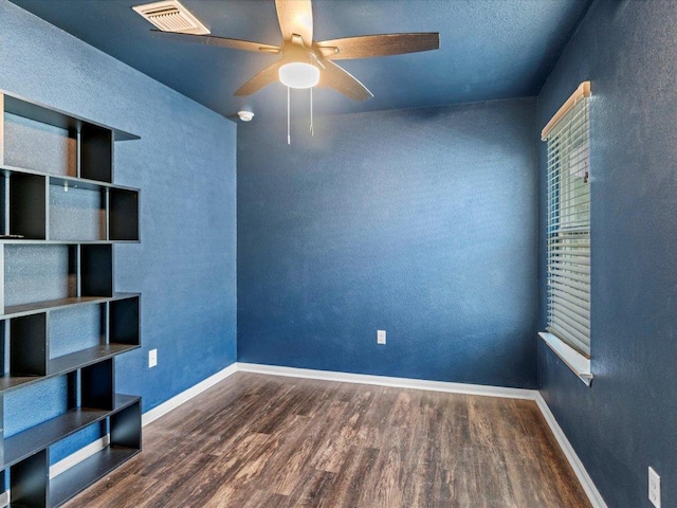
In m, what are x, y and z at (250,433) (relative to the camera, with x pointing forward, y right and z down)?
(2.72, -0.60, 1.23)

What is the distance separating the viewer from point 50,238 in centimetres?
215

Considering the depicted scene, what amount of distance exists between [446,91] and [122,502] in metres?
3.36

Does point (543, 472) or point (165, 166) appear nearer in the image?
point (543, 472)

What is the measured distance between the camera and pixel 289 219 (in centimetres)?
388

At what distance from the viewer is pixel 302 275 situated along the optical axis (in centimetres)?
384

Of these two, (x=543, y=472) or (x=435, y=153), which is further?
(x=435, y=153)

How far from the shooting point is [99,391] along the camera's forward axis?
2.32m

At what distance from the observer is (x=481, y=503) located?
6.54 feet

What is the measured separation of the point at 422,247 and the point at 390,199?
51 cm

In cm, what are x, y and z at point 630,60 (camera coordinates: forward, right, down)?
(159, 117, -77)

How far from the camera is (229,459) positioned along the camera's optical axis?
239 cm

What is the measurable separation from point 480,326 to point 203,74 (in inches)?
115

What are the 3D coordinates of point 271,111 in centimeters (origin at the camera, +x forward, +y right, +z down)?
(356, -60, -128)

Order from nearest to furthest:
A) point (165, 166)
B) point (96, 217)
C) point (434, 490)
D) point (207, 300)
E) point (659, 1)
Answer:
point (659, 1) < point (434, 490) < point (96, 217) < point (165, 166) < point (207, 300)

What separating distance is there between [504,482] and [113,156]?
2819mm

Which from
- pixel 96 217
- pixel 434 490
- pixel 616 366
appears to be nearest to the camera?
pixel 616 366

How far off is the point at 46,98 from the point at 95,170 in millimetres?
433

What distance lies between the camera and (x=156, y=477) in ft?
7.21

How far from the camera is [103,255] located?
90.5 inches

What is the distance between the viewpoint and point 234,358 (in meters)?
4.00

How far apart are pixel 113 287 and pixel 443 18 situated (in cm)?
234

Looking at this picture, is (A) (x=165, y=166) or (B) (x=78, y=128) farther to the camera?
(A) (x=165, y=166)
